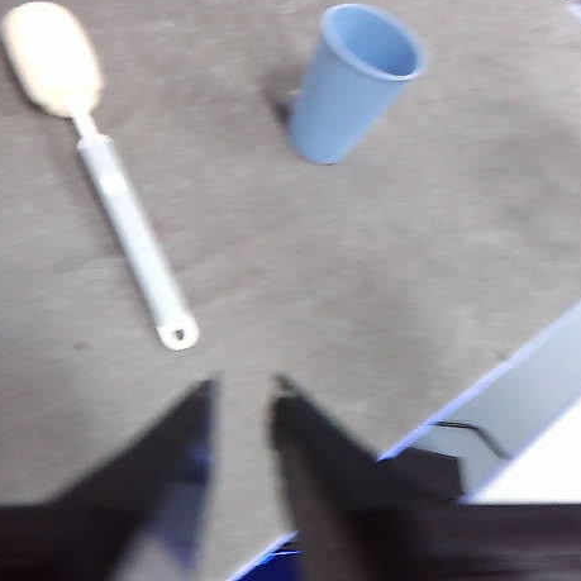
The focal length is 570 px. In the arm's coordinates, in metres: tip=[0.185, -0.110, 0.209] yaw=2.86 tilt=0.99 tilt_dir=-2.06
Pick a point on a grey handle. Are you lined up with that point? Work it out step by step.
Grey handle: pixel (175, 324)
Going straight down, the gripper lands at: (127, 548)
Gap right in the picture ≈ 0.014 m
Gap up in the picture ≈ 0.128 m
Picture right, in the arm's axes = (cos(yaw), sin(yaw)) = (cos(2.86), sin(2.86)) = (-0.961, 0.278)
Picture up, in the arm's axes = (-sin(yaw), cos(yaw)) = (-0.278, -0.961)
Move = gap right * picture right + gap up * picture up = 0.014 * (-0.961, 0.278) + 0.128 * (-0.278, -0.961) = (-0.049, -0.119) m
Target = tip + move = (0.185, -0.110) + (-0.049, -0.119) = (0.136, -0.229) m
Length of the move = sqrt((-0.049)^2 + (-0.119)^2) = 0.129 m
Lined up (within 0.02 m)? 0.129 >= 0.02, so no
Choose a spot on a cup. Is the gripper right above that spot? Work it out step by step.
Cup: pixel (341, 96)
Going straight down, the gripper lands at: (127, 548)
Gap right in the picture ≈ 0.115 m
Gap up in the picture ≈ 0.304 m
Picture right, in the arm's axes = (cos(yaw), sin(yaw)) = (cos(2.86), sin(2.86)) = (-0.961, 0.278)
Picture up, in the arm's axes = (-sin(yaw), cos(yaw)) = (-0.278, -0.961)
Move = gap right * picture right + gap up * picture up = 0.115 * (-0.961, 0.278) + 0.304 * (-0.278, -0.961) = (-0.195, -0.260) m
Target = tip + move = (0.185, -0.110) + (-0.195, -0.260) = (-0.010, -0.370) m
Length of the move = sqrt((-0.195)^2 + (-0.260)^2) = 0.325 m
Lined up (within 0.02 m)? 0.325 >= 0.02, so no
